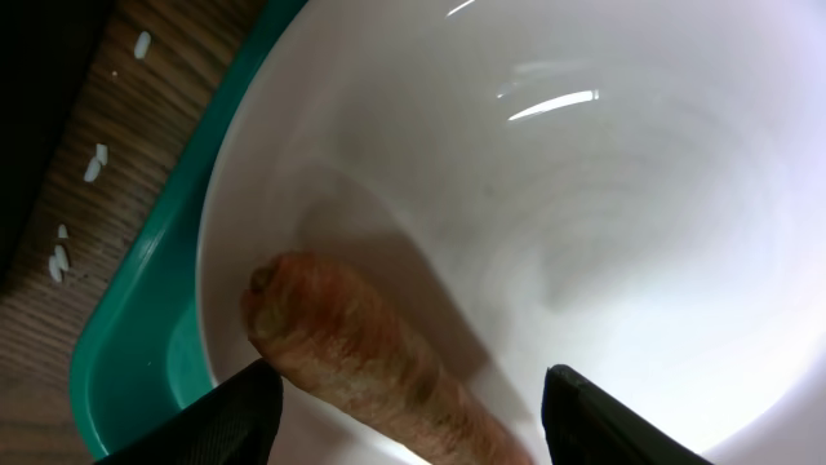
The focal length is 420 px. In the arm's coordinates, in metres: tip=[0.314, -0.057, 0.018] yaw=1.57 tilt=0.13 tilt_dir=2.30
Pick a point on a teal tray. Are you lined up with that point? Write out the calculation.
Teal tray: at (138, 375)
Where the gripper would land: (408, 369)
Error right in the image: about -0.068 m
Error up in the image: about -0.007 m
Image right, in the arm's axes = (cos(yaw), sin(yaw)) = (cos(1.57), sin(1.57)) = (0.001, 1.000)
Image up, in the arm's axes = (-sin(yaw), cos(yaw)) = (-1.000, 0.001)
Move = error right * image right + error up * image up = -0.068 * (0.001, 1.000) + (-0.007) * (-1.000, 0.001) = (0.007, -0.068) m
New position = tip + move = (0.314, -0.057) + (0.007, -0.068) = (0.321, -0.125) m
Distance to move = sqrt(0.007^2 + (-0.068)^2) = 0.068 m
Lined up (within 0.02 m)? 0.068 >= 0.02, so no
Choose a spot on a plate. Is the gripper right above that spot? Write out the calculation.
Plate: at (546, 156)
Where the gripper would land: (408, 369)
Error right in the image: about 0.033 m
Error up in the image: about 0.048 m
Image right, in the arm's axes = (cos(yaw), sin(yaw)) = (cos(1.57), sin(1.57)) = (0.001, 1.000)
Image up, in the arm's axes = (-sin(yaw), cos(yaw)) = (-1.000, 0.001)
Move = error right * image right + error up * image up = 0.033 * (0.001, 1.000) + 0.048 * (-1.000, 0.001) = (-0.048, 0.033) m
New position = tip + move = (0.314, -0.057) + (-0.048, 0.033) = (0.266, -0.024) m
Distance to move = sqrt((-0.048)^2 + 0.033^2) = 0.058 m
Lined up (within 0.02 m)? 0.058 >= 0.02, so no
